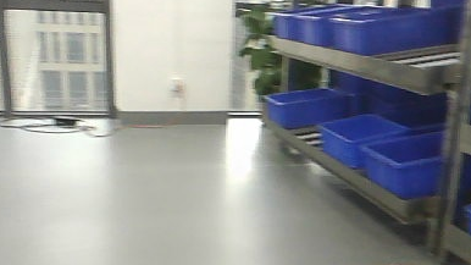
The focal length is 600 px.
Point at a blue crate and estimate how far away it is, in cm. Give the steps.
Location: (378, 130)
Endpoints: (322, 149), (408, 131)
Span in pixels = sqrt((408 - 322)^2 + (149 - 131)^2) = 88 px
Actual span ≈ 44.4 cm
Depth = focal length * actual span / span in pixels = 600 * 44.4 / 88 = 302.7 cm
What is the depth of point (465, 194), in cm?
245.3
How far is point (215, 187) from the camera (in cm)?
301.2
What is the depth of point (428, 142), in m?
2.918
